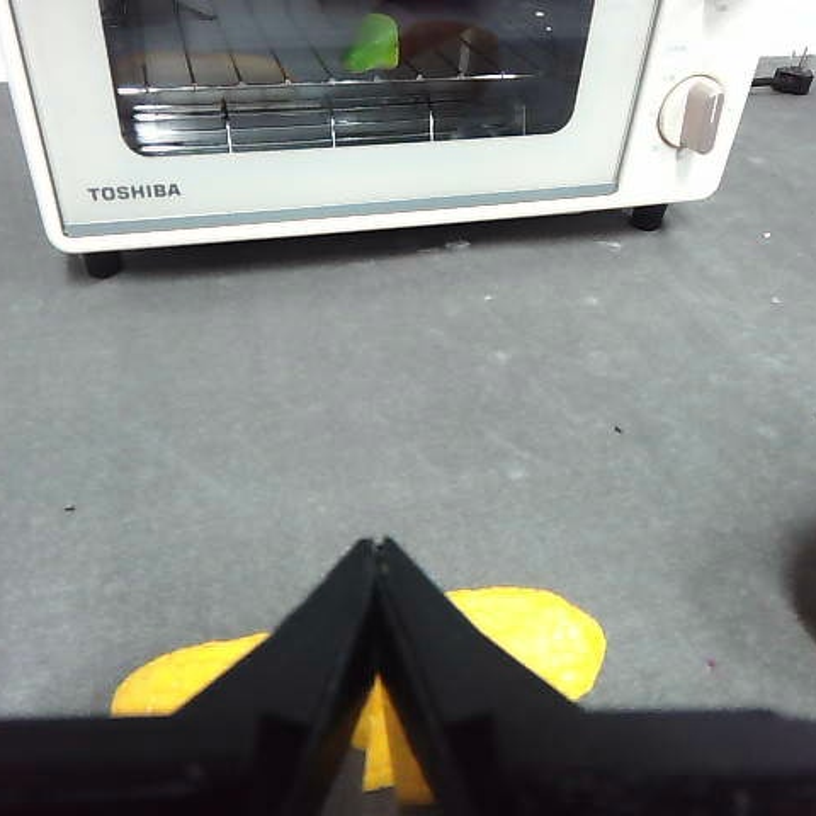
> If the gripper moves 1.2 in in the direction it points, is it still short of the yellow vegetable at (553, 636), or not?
Yes.
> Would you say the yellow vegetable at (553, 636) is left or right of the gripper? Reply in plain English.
Right, that's it.
